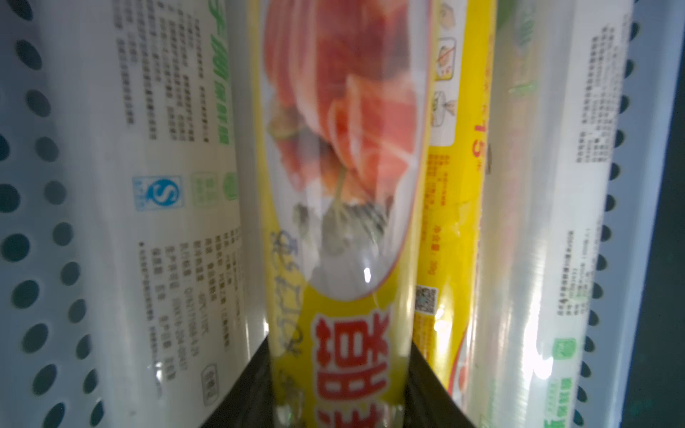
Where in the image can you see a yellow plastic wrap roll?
(344, 186)

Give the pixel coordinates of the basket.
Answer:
[33, 223]

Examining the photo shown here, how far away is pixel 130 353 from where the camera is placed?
0.070 metres

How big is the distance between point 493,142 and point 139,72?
0.131 meters

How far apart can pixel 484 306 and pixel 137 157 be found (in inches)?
5.73

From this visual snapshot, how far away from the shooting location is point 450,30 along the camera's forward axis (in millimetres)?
79

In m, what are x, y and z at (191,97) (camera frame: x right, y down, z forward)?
(-0.043, -0.030, 0.071)

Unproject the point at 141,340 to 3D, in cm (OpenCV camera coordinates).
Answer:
(-5.7, 3.6, 7.0)

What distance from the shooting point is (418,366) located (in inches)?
2.47

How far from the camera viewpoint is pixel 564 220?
9.5 cm

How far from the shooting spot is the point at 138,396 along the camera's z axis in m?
0.072

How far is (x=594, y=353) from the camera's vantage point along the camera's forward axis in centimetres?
12.7

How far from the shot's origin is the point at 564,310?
3.97 inches

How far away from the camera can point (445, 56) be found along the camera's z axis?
0.079 meters

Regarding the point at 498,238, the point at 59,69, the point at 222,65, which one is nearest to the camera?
the point at 59,69

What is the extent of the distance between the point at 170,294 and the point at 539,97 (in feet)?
0.478

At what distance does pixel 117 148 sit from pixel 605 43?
16.3cm

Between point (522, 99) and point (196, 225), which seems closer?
point (196, 225)
